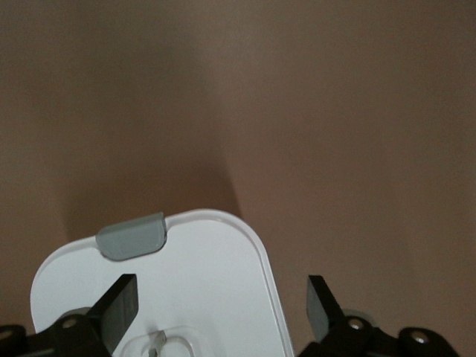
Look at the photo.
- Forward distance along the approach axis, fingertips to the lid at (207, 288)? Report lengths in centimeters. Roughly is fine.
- 10 centimeters
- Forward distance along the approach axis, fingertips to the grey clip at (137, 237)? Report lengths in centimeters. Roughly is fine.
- 10 centimeters
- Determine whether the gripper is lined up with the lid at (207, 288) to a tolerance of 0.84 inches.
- nope
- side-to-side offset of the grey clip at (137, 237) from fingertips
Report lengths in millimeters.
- 84 millimeters left
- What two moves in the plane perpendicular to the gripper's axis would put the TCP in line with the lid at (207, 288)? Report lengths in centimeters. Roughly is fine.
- 2 centimeters left and 5 centimeters down
